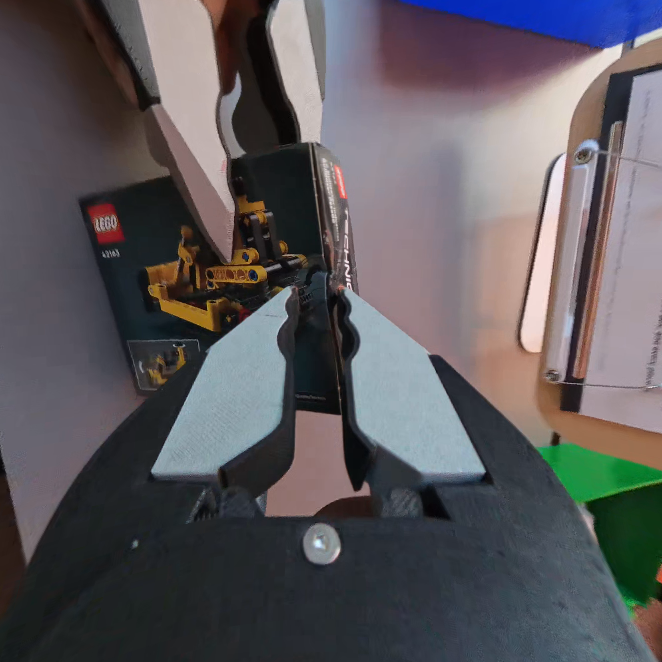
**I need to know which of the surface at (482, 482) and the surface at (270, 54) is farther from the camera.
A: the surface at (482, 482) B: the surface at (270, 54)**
B: the surface at (270, 54)

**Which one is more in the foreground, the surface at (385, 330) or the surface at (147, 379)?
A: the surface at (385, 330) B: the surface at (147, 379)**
A: the surface at (385, 330)

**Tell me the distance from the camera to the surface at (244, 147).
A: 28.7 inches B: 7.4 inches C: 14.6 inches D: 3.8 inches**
B: 7.4 inches

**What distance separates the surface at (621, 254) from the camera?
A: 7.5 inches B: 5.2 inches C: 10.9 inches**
C: 10.9 inches

